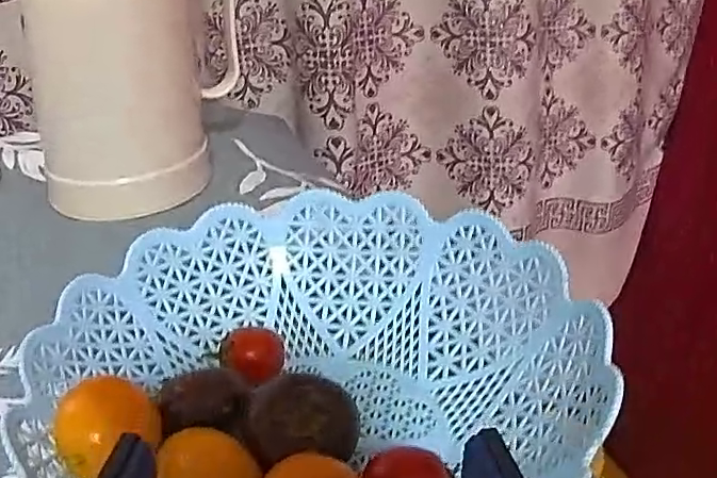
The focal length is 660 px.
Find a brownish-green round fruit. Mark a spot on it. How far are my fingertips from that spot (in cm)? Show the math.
Where the fingertips would meet: pixel (315, 456), depth ≈ 12.9 cm
Brownish-green round fruit: pixel (294, 411), depth ≈ 22.8 cm
Ahead = object depth − fingertip depth = 22.8 − 12.9 = 9.9 cm
Right of the fingertips ≈ -0.7 cm
Down from the fingertips ≈ 1.2 cm
Straight-line distance = √(ahead² + right² + down²) = √(9.9² + (-0.7)² + 1.2²) = 10.0 cm
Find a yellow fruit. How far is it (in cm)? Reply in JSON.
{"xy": [206, 474], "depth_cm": 20.3}
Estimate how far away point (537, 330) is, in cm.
24.7
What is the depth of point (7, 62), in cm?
58.7
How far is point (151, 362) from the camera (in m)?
0.278
